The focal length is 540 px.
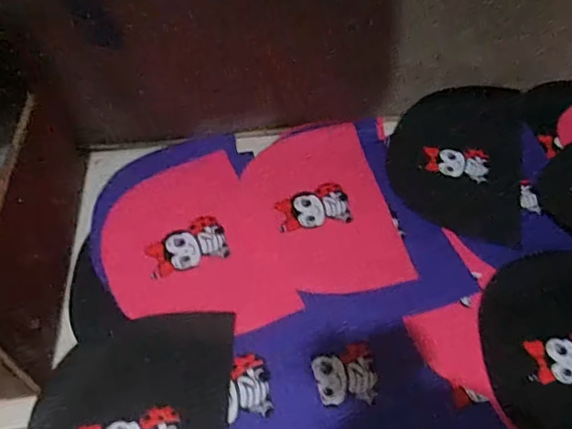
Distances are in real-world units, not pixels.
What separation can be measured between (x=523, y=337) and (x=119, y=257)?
517 millimetres

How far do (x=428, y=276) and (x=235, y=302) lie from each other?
251 millimetres

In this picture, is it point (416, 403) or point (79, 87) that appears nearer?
point (416, 403)

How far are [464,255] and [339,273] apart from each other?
6.72 inches

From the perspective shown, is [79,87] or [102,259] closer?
[102,259]

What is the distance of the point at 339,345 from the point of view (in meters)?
0.631

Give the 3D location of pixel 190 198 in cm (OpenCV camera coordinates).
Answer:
(-13.5, -2.2, 77.4)

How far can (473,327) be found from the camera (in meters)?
0.650

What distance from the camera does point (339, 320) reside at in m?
0.655

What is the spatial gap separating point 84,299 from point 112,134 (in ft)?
0.933

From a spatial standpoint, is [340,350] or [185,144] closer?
[340,350]

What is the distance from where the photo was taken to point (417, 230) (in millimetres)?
733

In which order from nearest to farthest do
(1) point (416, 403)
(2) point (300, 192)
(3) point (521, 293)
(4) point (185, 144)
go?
(1) point (416, 403) < (3) point (521, 293) < (2) point (300, 192) < (4) point (185, 144)

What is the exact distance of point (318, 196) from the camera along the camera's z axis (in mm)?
770

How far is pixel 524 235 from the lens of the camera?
0.721 m

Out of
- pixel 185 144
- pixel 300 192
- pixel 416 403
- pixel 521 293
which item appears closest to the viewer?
pixel 416 403

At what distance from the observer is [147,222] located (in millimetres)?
744

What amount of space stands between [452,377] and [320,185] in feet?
1.061

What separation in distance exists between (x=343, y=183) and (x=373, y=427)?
0.347 metres

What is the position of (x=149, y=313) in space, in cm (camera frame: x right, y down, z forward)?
(-16.3, 11.8, 65.5)

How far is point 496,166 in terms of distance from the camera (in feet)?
2.621

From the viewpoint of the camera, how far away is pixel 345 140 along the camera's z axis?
0.835 m

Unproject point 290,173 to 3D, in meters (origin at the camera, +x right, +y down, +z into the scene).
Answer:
(0.007, -0.061, 0.798)
